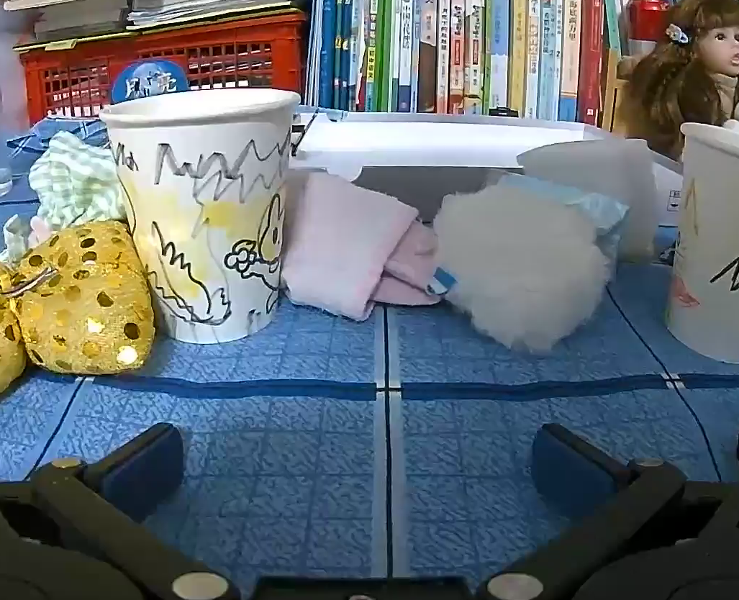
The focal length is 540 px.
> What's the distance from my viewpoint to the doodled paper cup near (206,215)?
Roughly 6.8 inches
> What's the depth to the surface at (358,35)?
Roughly 22.1 inches
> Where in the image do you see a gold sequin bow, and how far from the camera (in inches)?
(19,316), 6.1 inches
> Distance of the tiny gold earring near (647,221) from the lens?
Can't see any tiny gold earring
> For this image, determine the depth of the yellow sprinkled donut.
Not found
